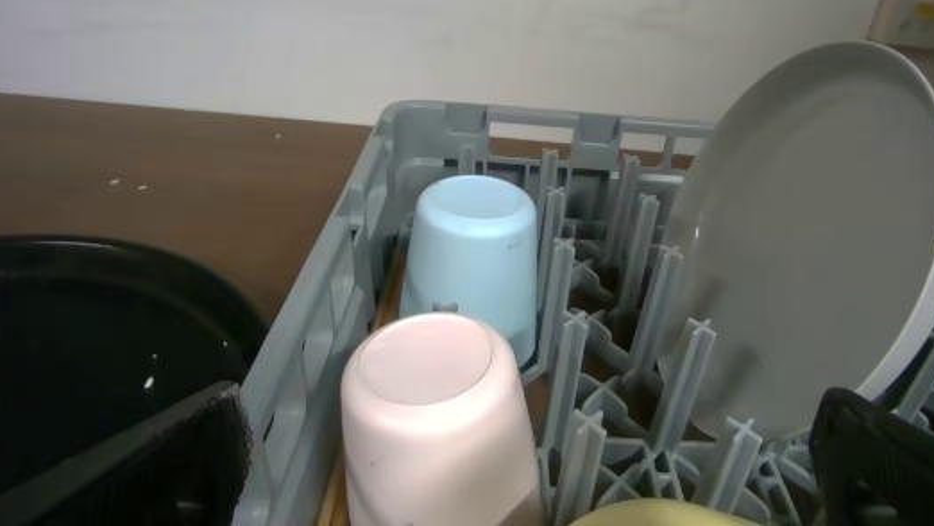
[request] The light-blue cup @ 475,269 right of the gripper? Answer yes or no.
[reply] No
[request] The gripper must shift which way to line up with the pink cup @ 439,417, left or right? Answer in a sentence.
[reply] With the gripper as reference, the pink cup @ 439,417 sits to the left.
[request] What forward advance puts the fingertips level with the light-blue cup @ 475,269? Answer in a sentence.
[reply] For the fingertips to be even with the light-blue cup @ 475,269, the arm must advance 15 centimetres.
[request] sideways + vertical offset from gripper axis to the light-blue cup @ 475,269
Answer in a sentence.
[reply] The sideways and vertical offset from the gripper's axis to the light-blue cup @ 475,269 is 2 centimetres left and 6 centimetres down.
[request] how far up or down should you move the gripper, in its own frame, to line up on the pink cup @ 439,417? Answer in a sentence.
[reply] The gripper's vertical error to the pink cup @ 439,417, expressed in its own frame, is 6 centimetres down.
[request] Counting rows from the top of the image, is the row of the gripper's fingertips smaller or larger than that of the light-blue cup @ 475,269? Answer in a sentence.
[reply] The row number is larger for the gripper's fingertips.
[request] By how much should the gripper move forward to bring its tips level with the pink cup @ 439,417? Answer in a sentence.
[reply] Moving straight along its axis, the tool tip reaches the level of the pink cup @ 439,417 after 6 centimetres.
